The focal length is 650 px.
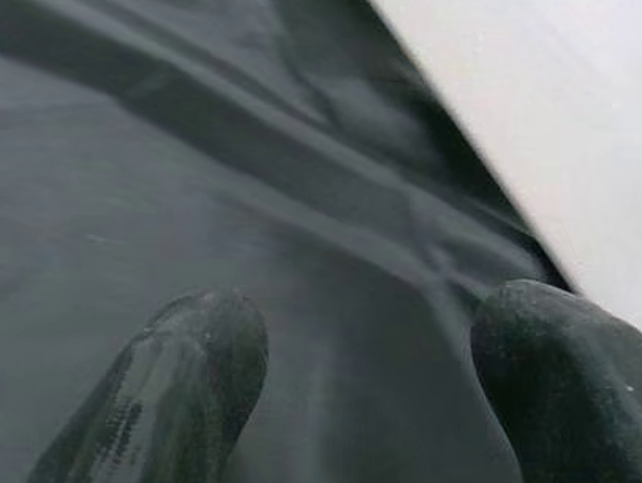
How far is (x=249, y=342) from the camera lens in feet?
0.295

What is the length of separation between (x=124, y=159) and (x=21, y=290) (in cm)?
5.1

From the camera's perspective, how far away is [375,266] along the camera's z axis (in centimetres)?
18.9

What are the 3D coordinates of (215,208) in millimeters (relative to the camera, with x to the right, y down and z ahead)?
(-30, -10, 186)

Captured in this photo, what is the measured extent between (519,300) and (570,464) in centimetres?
2.4

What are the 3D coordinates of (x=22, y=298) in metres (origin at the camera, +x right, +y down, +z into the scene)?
(-0.065, 0.012, 0.139)

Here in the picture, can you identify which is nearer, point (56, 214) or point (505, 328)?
point (505, 328)

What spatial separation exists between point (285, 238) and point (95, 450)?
134mm

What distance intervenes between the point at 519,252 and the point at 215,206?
3.65 inches

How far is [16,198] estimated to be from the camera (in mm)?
155

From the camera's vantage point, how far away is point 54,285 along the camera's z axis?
0.469ft

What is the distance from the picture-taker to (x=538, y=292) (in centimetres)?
8.6

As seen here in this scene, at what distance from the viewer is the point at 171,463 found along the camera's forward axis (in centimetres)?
6.1

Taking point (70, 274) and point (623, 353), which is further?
point (70, 274)

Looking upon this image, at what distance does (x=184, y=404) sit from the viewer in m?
0.066

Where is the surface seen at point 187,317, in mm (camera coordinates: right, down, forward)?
(-17, 10, 81)

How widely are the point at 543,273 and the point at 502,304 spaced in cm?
10.8

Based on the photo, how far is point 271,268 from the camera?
0.601 ft

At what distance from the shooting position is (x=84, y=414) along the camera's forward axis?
65mm

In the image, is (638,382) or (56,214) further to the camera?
(56,214)
